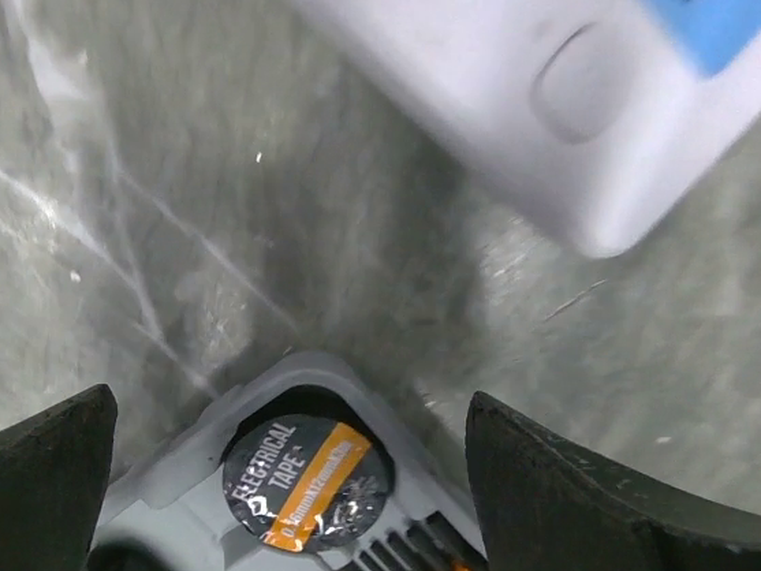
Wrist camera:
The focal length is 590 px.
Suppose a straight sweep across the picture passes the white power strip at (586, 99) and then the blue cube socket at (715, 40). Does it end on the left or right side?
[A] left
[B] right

B

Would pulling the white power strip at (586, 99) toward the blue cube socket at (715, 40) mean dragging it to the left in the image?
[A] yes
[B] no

B

